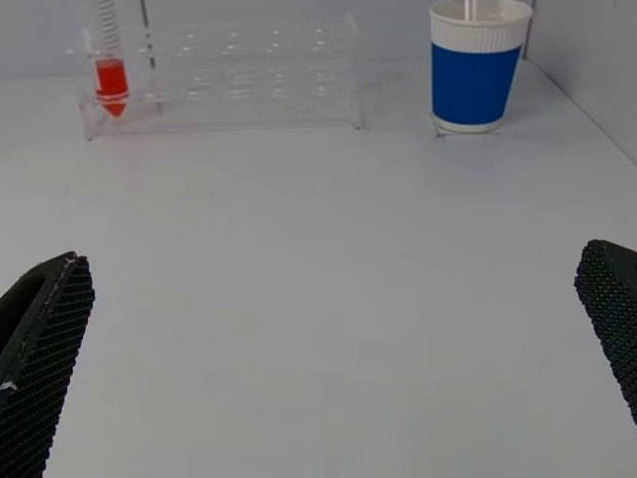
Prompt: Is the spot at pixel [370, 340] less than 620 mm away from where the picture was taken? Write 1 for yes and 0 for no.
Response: 1

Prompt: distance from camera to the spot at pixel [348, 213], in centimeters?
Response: 44.2 cm

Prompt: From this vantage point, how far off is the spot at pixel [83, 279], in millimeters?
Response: 120 mm

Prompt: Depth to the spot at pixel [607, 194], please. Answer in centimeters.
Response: 46.2 cm

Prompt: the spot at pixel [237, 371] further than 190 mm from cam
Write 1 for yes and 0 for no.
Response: 1

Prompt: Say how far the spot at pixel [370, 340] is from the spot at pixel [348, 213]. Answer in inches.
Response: 5.1 in

